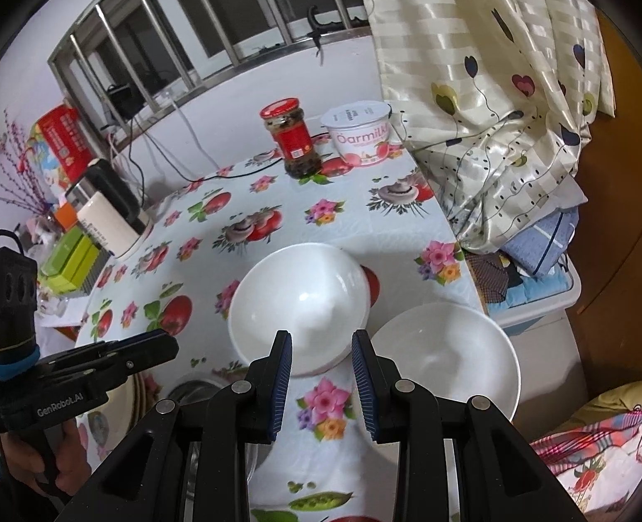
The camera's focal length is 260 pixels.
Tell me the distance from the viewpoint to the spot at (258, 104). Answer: About 550 millimeters.
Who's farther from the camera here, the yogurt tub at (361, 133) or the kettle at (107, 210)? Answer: The kettle.
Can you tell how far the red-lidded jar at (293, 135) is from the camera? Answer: About 365 millimeters.
